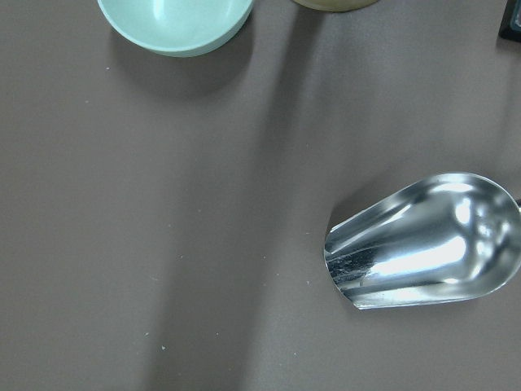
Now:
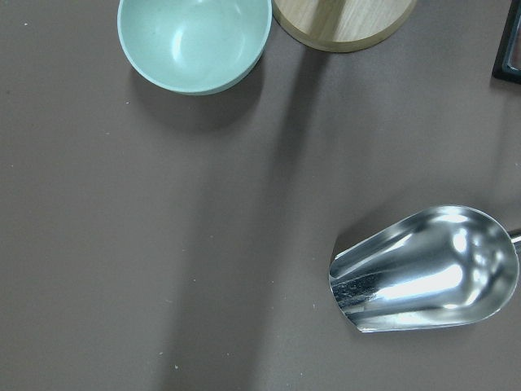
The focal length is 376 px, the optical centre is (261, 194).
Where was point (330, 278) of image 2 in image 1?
[325, 253]
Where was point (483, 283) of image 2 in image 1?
[488, 255]
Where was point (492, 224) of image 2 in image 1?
[499, 192]
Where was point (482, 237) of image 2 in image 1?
[487, 207]
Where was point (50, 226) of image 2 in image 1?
[28, 201]
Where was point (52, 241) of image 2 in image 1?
[30, 217]
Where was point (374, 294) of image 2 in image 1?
[372, 269]
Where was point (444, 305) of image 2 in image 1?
[445, 280]
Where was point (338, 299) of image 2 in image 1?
[333, 275]
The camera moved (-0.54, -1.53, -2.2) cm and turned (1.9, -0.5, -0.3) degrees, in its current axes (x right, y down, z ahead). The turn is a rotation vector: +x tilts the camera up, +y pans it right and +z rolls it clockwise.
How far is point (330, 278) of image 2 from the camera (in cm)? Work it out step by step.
Match in image 1: (325, 253)
Lens distortion: small
Corrected for the turn = (325, 253) rotated by (-1.9, 0.5, 0.3) degrees = (328, 266)
Parallax in y = 266 − 278 = -12 px
Pixels from centre = 266 − 194 = 72 px
Depth = (focal length × move down − pixels from centre × move ahead) / parallax = (376 × (-1.53) − 72 × (-2.2)) / (-12) = (-575.28 − (-158.4)) / (-12) = -416.88 / (-12) = 34.7 cm
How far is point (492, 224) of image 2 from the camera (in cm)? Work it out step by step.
Match in image 1: (499, 192)
Lens distortion: small
Corrected for the turn = (499, 192) rotated by (-1.9, 0.5, 0.3) degrees = (504, 206)
Parallax in y = 206 − 224 = -18 px
Pixels from centre = 206 − 194 = 12 px
Depth = (focal length × move down − pixels from centre × move ahead) / parallax = (376 × (-1.53) − 12 × (-2.2)) / (-18) = (-575.28 − (-26.4)) / (-18) = -548.88 / (-18) = 30.5 cm
